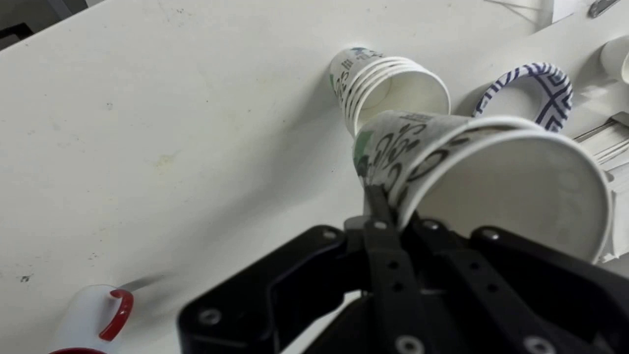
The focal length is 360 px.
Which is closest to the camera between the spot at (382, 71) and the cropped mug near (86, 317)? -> The spot at (382, 71).
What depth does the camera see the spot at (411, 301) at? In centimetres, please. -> 8.4 centimetres.
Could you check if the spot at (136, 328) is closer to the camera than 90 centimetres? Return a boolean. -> True
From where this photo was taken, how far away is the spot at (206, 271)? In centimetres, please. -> 54.8 centimetres.
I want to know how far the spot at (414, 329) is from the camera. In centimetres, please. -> 7.3 centimetres.
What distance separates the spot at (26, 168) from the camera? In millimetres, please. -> 412 millimetres.
